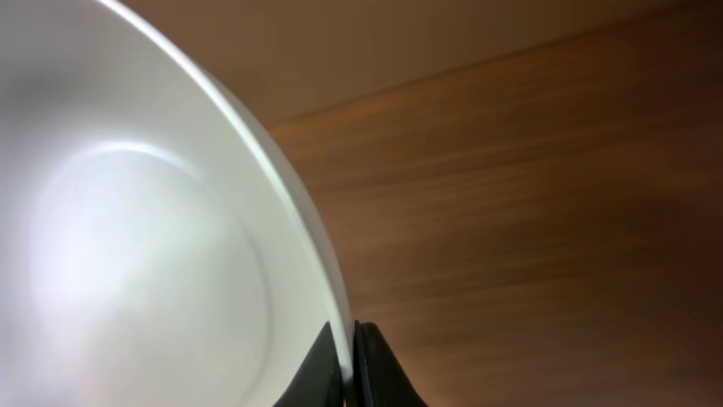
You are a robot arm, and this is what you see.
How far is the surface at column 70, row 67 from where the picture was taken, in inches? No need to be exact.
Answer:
About 5 in.
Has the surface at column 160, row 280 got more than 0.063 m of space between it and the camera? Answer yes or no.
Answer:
Yes.
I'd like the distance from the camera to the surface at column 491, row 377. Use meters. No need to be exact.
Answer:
About 0.31 m.
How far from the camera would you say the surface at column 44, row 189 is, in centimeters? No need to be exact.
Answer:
About 14 cm.
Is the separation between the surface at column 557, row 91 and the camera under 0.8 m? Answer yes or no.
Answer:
Yes.
